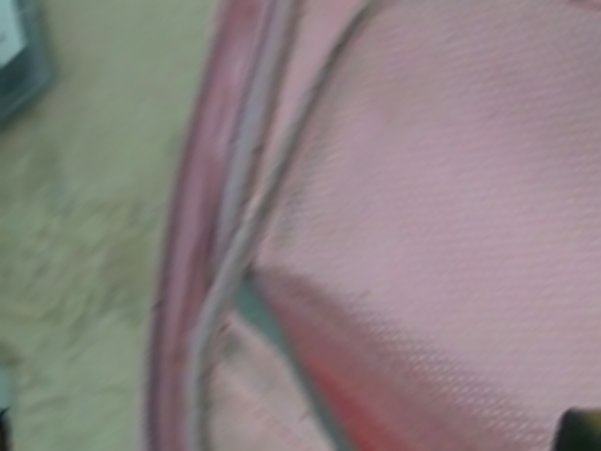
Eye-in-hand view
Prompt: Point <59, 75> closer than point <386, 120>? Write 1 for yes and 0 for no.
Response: 0

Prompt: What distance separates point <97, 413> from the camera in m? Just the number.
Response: 0.333

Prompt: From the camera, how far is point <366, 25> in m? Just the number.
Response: 0.205

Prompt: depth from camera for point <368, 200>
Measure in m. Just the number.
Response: 0.197

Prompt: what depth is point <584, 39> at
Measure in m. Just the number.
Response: 0.177

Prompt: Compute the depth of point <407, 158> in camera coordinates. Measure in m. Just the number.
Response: 0.193

